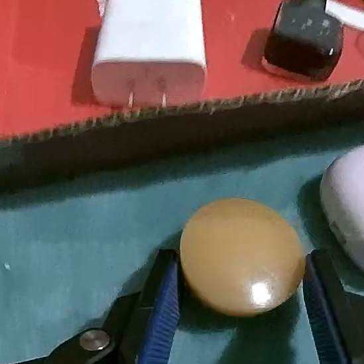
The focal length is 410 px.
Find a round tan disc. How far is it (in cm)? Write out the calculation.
Location: (240, 255)
Opposite edges: (180, 266), (302, 248)
Span in the image = √((302 - 180)² + (266 - 248)²) = 123 px
Real span ≈ 3.7 cm
Distance from the camera = focal length · real span / span in the image = 410 · 3.7 / 123 = 12.3 cm
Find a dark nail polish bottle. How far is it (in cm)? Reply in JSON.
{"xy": [305, 35], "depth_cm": 17.7}
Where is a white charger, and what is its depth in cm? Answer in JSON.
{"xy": [149, 41], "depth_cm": 15.3}
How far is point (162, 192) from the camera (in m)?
0.145
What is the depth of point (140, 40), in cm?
15.3
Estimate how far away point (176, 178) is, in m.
0.149
